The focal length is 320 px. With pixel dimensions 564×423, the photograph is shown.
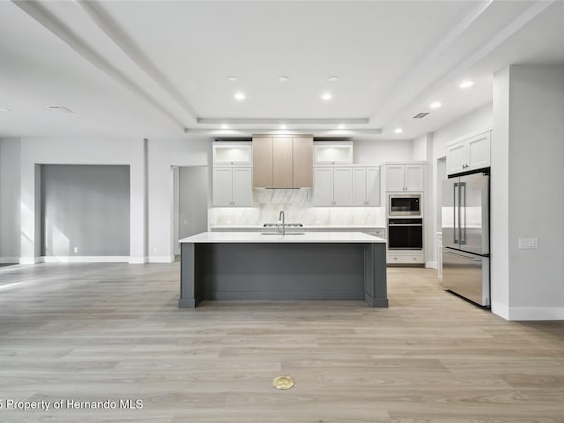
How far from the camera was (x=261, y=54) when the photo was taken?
374 cm

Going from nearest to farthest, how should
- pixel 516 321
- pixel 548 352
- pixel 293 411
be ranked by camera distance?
pixel 293 411
pixel 548 352
pixel 516 321

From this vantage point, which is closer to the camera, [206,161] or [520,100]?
[520,100]

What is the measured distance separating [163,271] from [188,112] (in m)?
3.16

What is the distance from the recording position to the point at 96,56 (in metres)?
3.64

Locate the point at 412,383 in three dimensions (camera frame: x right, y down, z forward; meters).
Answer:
(0.92, 1.22, 2.27)

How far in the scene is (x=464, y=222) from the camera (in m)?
4.23

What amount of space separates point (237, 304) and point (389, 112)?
417 cm

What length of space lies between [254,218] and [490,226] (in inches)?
191

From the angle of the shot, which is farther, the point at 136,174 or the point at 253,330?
the point at 136,174

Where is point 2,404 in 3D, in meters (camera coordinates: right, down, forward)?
(-1.79, 1.24, 2.08)

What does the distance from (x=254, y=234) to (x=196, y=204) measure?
15.7ft

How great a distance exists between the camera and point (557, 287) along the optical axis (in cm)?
355

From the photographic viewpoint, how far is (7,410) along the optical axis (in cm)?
202

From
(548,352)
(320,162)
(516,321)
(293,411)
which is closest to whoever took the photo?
(293,411)

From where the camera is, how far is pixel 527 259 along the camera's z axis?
3553 millimetres

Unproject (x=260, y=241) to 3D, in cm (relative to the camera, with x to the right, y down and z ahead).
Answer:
(-27, 38, 406)

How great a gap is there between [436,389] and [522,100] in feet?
10.6

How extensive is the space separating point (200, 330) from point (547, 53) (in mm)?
4562

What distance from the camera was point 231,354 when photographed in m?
2.74

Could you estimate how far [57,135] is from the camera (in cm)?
724

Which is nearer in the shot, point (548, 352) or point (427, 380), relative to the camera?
point (427, 380)

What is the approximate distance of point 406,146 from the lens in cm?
767
